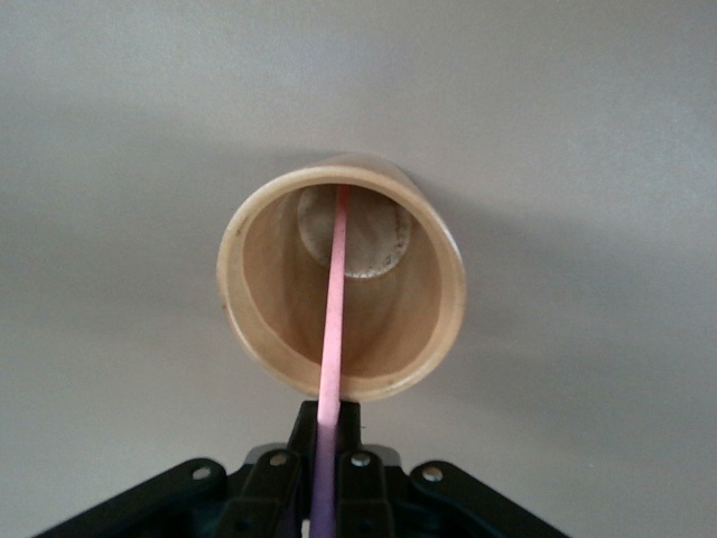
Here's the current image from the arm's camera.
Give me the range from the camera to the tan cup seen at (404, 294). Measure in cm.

21.6

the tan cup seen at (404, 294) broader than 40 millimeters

yes

